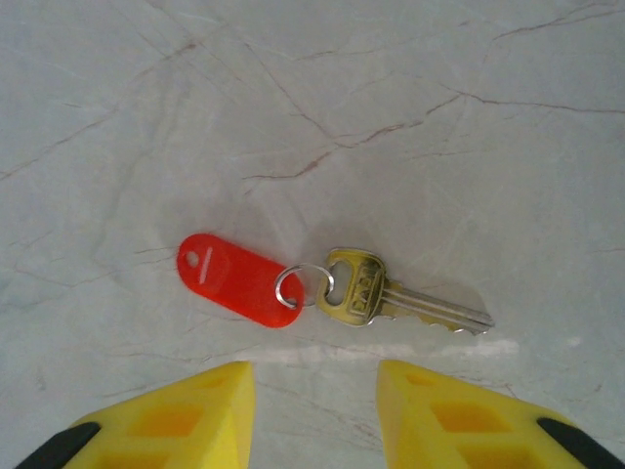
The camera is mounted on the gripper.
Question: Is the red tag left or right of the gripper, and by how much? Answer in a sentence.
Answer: The left/right gap between the gripper fingers and the red tag measures 3.0 centimeters left.

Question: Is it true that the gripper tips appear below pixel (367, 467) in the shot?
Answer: No.

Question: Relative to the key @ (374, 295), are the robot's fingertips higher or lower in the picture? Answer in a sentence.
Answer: The robot's fingertips are lower in the picture.

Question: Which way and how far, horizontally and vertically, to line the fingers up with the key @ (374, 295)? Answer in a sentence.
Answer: Before approaching the key @ (374, 295), the arm must first move 1.9 centimeters right and 0.4 centimeters up.

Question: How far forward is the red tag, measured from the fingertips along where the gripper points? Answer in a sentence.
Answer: The forward offset of the red tag from the gripper's fingertips along the approach axis is 4.4 centimeters.

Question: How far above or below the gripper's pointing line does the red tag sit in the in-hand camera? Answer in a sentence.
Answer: From the hand camera's perspective, the red tag is offset from the gripper centerline by 0.3 centimeters up.

